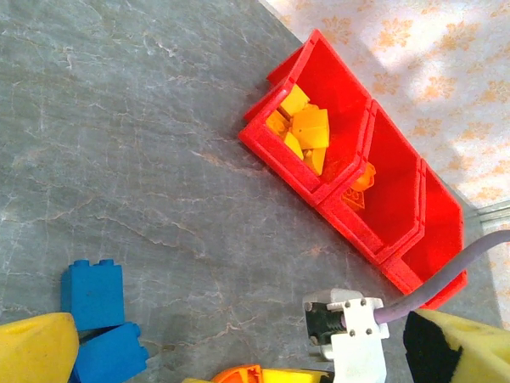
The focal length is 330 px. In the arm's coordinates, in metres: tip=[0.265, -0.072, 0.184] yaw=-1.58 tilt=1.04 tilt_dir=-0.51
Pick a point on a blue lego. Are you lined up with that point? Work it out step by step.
Blue lego: pixel (92, 289)
Going straight down, the gripper lands at: (88, 339)
Gap right in the picture: about -0.003 m
Gap up in the picture: about 0.029 m
Picture right, in the arm's axes = (cos(yaw), sin(yaw)) = (cos(-1.58), sin(-1.58)) = (-0.009, -1.000)
Picture up, in the arm's axes = (-sin(yaw), cos(yaw)) = (1.000, -0.009)
Move = gap right * picture right + gap up * picture up = -0.003 * (-0.009, -1.000) + 0.029 * (1.000, -0.009) = (0.029, 0.003) m
New position = tip + move = (0.265, -0.072) + (0.029, 0.003) = (0.294, -0.069) m
Length of the move = sqrt(0.029^2 + 0.003^2) = 0.029 m
Lined up (within 0.02 m)? 0.029 >= 0.02, so no
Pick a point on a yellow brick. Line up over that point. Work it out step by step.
Yellow brick: pixel (311, 122)
Going straight down, the gripper lands at: (88, 339)
Gap right in the picture: about 0.202 m
Gap up in the picture: about 0.235 m
Picture right, in the arm's axes = (cos(yaw), sin(yaw)) = (cos(-1.58), sin(-1.58)) = (-0.009, -1.000)
Picture up, in the arm's axes = (-sin(yaw), cos(yaw)) = (1.000, -0.009)
Move = gap right * picture right + gap up * picture up = 0.202 * (-0.009, -1.000) + 0.235 * (1.000, -0.009) = (0.233, -0.204) m
New position = tip + move = (0.265, -0.072) + (0.233, -0.204) = (0.498, -0.276) m
Length of the move = sqrt(0.233^2 + (-0.204)^2) = 0.310 m
Lined up before the move (within 0.02 m)? 0.310 >= 0.02, so no
